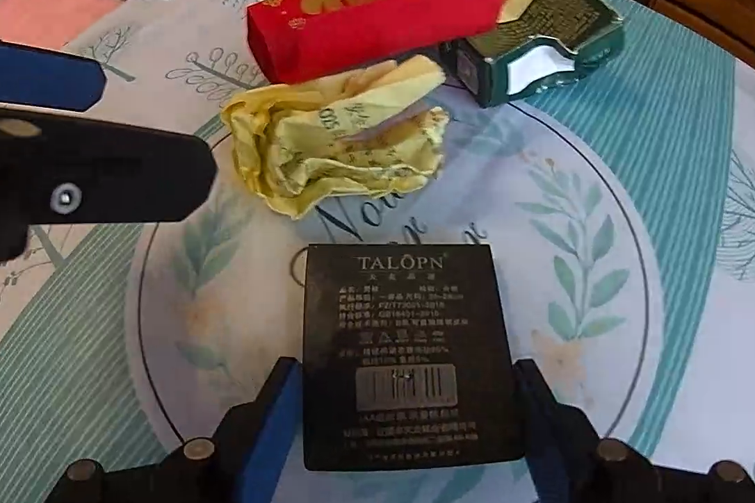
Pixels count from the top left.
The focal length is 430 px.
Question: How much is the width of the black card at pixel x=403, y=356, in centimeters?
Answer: About 5.8 centimeters.

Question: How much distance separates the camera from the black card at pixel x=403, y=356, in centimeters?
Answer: About 11.5 centimeters.

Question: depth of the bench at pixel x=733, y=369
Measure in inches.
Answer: About 5.1 inches.

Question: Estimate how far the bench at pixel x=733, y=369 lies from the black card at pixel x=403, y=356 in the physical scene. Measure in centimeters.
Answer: About 13.3 centimeters.

